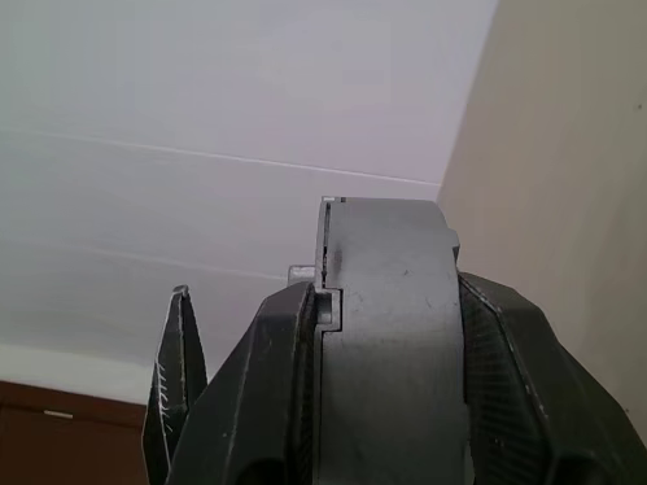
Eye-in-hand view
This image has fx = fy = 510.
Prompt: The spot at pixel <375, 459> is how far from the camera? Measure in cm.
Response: 8.2 centimetres

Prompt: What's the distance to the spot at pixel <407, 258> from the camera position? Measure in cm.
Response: 9.4 centimetres

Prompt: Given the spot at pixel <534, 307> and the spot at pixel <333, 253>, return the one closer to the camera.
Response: The spot at pixel <534, 307>

